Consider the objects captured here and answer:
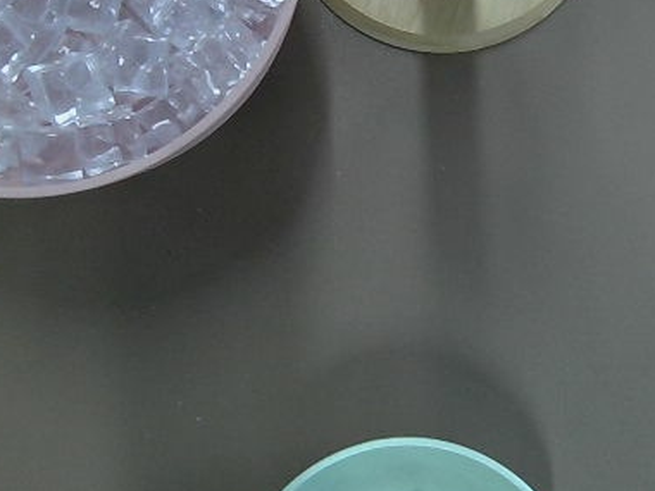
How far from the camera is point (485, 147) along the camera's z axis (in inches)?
14.37

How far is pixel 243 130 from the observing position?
14.67 inches

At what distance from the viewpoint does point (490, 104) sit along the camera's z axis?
0.365m

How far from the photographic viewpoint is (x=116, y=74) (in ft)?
1.039

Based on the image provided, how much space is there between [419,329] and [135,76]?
0.165 metres

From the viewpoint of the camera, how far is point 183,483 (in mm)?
371

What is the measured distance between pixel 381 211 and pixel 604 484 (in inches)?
6.31

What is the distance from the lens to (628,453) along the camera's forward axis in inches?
14.09

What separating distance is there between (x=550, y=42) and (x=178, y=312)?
214 millimetres

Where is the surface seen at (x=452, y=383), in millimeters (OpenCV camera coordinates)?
(57, 63, 364)

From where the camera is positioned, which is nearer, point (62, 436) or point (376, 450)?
point (376, 450)

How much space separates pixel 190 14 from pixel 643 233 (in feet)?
0.728

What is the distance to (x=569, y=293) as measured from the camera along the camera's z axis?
0.361m

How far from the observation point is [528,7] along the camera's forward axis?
355 millimetres

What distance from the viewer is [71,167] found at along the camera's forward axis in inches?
12.09

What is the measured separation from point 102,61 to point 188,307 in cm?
11.7

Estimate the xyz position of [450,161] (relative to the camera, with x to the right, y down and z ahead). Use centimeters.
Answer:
(5.7, -3.9, 36.6)

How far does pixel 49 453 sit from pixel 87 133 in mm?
154

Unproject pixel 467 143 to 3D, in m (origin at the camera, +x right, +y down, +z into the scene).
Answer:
(0.065, -0.047, 0.366)

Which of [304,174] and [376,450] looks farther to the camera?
[304,174]

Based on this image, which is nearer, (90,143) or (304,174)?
(90,143)
